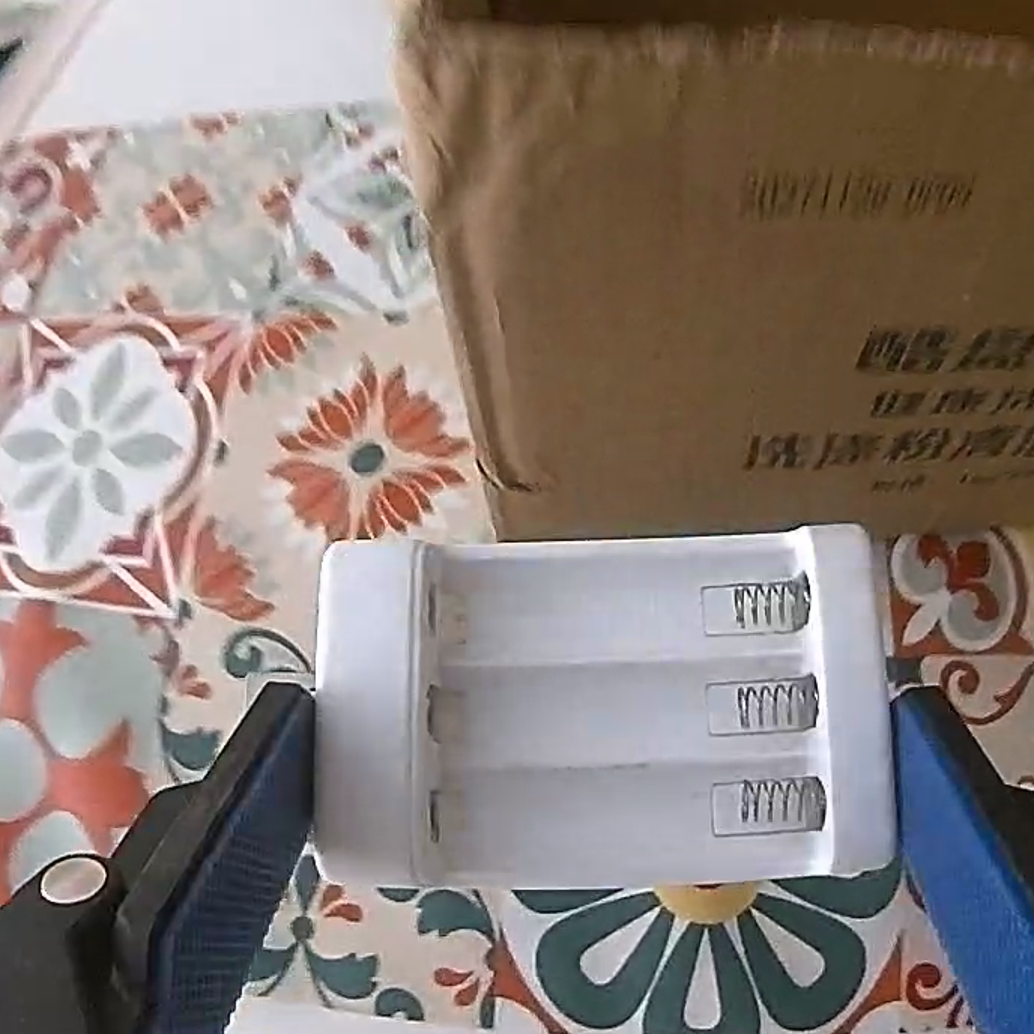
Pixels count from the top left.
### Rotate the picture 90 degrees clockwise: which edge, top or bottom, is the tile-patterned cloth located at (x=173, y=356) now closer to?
Top

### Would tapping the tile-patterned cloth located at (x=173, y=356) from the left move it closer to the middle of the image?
Yes

